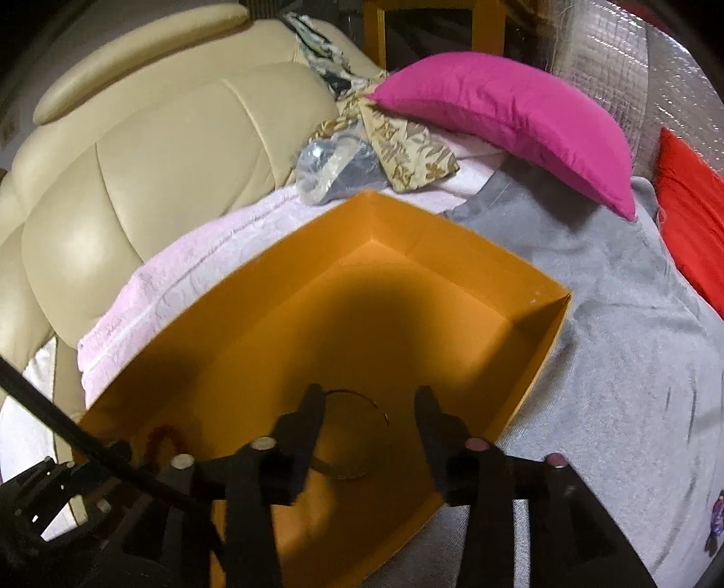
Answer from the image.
Distance of the spot at pixel (181, 251) from the lens? -> 31.2 centimetres
Distance, the magenta cushion seen at (507, 113) to the spot at pixel (417, 125)? -> 16.2 centimetres
I want to know how far the magenta cushion seen at (507, 113) is from the camera. -> 22.3 centimetres
I'd like to know the distance between the spot at pixel (181, 251) and the spot at pixel (255, 160). -> 17.9 centimetres
Estimate how far from the lens the spot at pixel (302, 195) is. -> 37.4 centimetres
depth of the patterned fabric pouch seen at (402, 145) -> 35.7 centimetres
